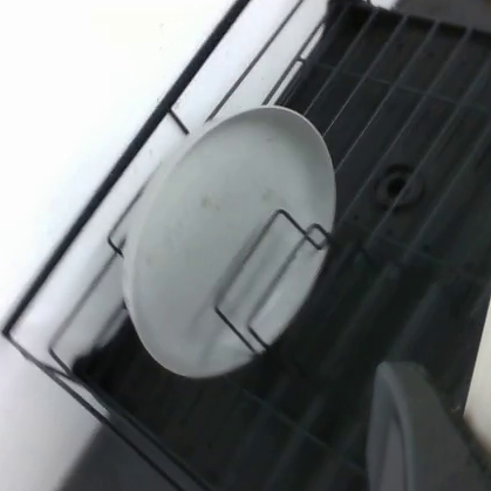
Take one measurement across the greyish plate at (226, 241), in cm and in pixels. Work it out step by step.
Physical span ≈ 18.4 cm
Opposite edges: (150, 355), (308, 119)
Span in pixels = √((308 - 150)² + (355 - 119)²) = 284 px
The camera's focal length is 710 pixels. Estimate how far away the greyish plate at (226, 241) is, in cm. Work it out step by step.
Distance = focal length · physical span / span in pixels = 710 · 18.4 / 284 = 46.0 cm
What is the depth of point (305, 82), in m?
0.714
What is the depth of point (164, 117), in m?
0.533
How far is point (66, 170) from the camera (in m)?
0.490
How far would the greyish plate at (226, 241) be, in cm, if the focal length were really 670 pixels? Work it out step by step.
Distance = focal length · physical span / span in pixels = 670 · 18.4 / 284 = 43.4 cm
